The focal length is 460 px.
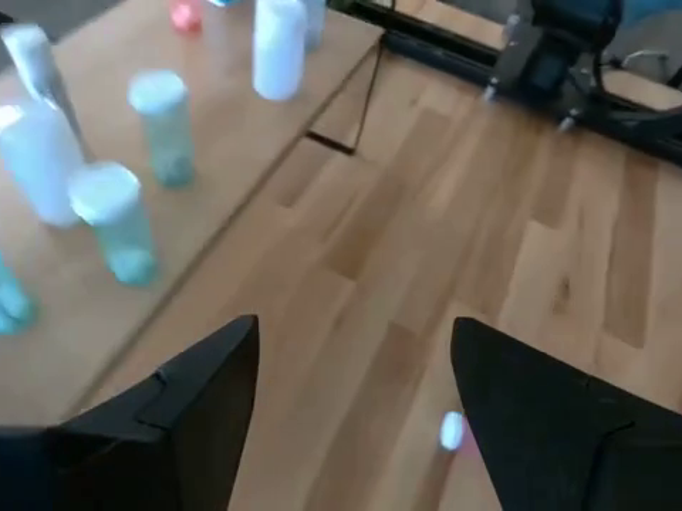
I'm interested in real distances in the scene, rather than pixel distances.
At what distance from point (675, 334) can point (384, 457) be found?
1.043 feet

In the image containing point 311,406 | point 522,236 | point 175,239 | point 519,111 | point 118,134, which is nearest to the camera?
point 175,239

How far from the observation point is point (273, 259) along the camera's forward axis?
0.429 meters

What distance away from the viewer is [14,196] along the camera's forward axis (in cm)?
24.8

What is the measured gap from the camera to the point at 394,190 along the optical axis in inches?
19.83

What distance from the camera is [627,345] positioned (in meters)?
0.434

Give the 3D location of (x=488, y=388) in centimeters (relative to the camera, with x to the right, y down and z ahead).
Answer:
(2.8, 2.6, 8.9)

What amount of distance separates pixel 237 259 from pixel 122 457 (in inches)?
15.23

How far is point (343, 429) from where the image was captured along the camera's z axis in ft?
1.149

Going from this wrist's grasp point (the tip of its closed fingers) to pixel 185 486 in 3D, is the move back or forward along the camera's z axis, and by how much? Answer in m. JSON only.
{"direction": "back", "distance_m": 0.049}

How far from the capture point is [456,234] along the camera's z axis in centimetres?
48.2

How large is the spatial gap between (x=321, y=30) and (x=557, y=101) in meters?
0.368

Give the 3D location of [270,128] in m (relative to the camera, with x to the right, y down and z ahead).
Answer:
(-0.048, -0.087, 0.312)

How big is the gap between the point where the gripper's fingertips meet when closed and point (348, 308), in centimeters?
30.3

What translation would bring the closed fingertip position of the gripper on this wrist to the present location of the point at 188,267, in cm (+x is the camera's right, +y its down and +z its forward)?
(-8.7, -1.4, 13.3)

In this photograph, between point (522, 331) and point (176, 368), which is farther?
point (522, 331)

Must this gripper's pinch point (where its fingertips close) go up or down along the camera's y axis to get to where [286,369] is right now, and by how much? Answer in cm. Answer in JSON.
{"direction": "down", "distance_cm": 7.3}

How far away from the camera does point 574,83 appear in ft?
1.969

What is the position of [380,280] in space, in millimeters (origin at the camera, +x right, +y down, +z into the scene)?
(36, 23, 434)

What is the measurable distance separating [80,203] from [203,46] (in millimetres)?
226

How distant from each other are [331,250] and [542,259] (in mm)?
218

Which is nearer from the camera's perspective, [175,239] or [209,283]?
[175,239]

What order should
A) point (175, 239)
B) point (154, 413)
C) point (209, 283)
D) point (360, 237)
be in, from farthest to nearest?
point (360, 237), point (209, 283), point (175, 239), point (154, 413)

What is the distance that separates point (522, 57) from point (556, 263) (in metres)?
0.322

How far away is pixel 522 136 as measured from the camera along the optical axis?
591 mm

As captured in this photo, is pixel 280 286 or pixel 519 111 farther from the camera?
pixel 519 111

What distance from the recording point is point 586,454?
0.063 meters
